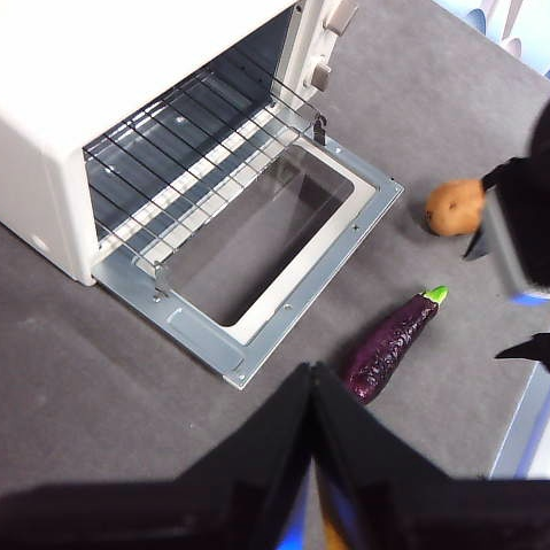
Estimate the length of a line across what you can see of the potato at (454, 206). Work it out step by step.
Real size ≈ 6.2 cm
Edge pixels: (453, 180), (457, 235)
Apparent size = √((457 - 453)² + (235 - 180)²) = 55 px
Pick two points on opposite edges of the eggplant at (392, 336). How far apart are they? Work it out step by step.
Real size ≈ 3.6 cm
Edge pixels: (377, 326), (408, 348)
Apparent size = √((408 - 377)² + (348 - 326)²) = 38 px
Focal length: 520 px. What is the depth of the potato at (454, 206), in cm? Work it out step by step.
Distance = focal length × real size / apparent size = 520 × 6.2 / 55 = 58.6 cm
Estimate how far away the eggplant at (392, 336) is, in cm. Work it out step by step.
Distance = focal length × real size / apparent size = 520 × 3.6 / 38 = 49.3 cm
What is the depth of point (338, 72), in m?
0.70
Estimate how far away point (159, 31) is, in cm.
36.0
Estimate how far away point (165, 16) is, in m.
0.37
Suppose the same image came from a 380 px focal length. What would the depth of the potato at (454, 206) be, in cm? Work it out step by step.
Distance = focal length × real size / apparent size = 380 × 6.2 / 55 = 42.8 cm
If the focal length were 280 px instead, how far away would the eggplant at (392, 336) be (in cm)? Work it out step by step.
Distance = focal length × real size / apparent size = 280 × 3.6 / 38 = 26.5 cm
